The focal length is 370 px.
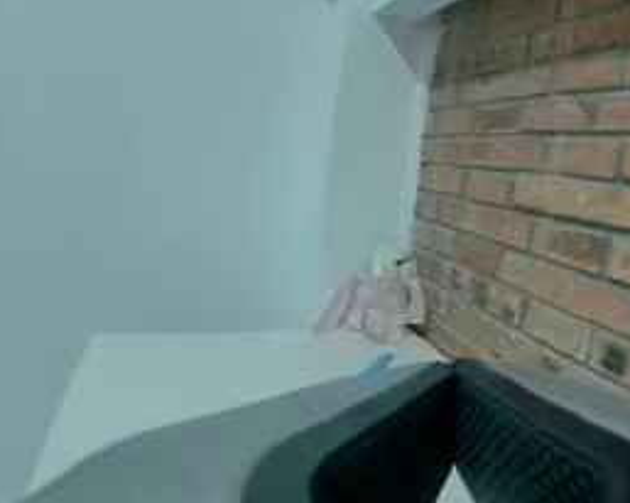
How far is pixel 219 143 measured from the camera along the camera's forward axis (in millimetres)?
804

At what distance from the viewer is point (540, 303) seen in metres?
0.440

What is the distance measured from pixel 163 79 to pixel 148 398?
0.593m

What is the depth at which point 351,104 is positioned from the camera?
717 mm

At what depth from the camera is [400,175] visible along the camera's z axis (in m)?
0.769

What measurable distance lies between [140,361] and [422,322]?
0.488 metres

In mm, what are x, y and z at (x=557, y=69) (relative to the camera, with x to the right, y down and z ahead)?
(321, -250, 390)

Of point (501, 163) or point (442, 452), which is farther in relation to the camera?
point (501, 163)

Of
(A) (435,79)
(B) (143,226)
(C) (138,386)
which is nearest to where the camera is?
(C) (138,386)

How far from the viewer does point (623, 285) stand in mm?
316

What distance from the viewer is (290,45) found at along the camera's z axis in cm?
78.5

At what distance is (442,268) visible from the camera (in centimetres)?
67.7

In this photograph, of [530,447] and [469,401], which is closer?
[530,447]

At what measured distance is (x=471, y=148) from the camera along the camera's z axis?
1.922 feet

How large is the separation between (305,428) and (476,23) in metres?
0.727

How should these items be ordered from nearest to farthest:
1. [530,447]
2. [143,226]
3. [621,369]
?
[530,447] → [621,369] → [143,226]

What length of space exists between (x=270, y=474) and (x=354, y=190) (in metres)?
0.718

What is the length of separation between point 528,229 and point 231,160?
0.620 m

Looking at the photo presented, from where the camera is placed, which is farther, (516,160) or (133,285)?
(133,285)

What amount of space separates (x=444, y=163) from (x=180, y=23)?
0.633 m

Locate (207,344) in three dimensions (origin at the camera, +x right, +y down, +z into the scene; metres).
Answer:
(-0.194, 0.165, 0.698)

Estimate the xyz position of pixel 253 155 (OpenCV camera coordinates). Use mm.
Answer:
(-139, -204, 824)

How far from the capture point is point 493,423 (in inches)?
3.27
